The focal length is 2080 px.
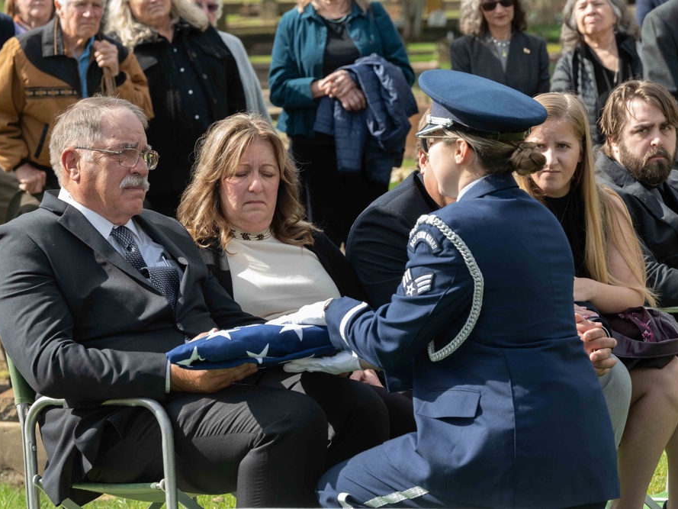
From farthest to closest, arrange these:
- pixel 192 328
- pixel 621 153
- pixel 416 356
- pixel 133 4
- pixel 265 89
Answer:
pixel 265 89
pixel 133 4
pixel 621 153
pixel 192 328
pixel 416 356

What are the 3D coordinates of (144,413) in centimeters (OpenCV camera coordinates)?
(-58, 47, 616)

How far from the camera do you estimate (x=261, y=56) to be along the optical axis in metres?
39.9

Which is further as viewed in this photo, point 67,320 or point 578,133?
point 578,133

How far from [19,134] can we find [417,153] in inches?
144

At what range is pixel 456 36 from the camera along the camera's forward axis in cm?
4450

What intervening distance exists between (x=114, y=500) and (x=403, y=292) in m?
4.24

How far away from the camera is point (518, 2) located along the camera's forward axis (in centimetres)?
1305

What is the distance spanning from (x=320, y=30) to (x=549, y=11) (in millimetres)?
36794

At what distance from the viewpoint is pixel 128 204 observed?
22.2 feet

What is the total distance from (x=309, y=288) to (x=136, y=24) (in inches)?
167

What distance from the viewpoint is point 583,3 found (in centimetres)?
1273

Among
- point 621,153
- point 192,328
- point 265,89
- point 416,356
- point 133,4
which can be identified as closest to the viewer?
point 416,356

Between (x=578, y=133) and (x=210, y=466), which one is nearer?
(x=210, y=466)

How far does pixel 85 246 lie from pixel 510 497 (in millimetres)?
1974

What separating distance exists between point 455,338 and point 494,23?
8.08 metres

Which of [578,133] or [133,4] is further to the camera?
[133,4]

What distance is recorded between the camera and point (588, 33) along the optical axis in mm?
12752

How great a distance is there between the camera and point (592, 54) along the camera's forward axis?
42.1 feet

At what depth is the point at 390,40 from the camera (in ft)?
38.8

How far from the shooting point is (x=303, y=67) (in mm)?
11820

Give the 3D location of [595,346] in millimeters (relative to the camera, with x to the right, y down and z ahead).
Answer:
(813, 290, 6599)

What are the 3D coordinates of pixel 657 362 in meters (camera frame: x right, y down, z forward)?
(1.13, 0.38, 7.34)
